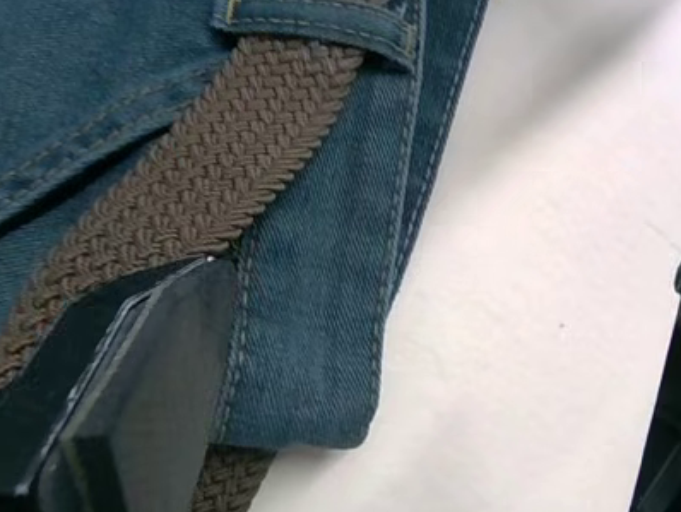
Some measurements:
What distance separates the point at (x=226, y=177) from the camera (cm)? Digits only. 13.0
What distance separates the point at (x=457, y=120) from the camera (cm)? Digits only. 20.6
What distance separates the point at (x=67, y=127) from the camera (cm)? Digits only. 12.9
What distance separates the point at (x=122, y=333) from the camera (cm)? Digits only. 7.2
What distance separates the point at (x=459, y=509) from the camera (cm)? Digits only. 18.8
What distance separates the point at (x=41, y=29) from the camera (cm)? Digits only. 13.1
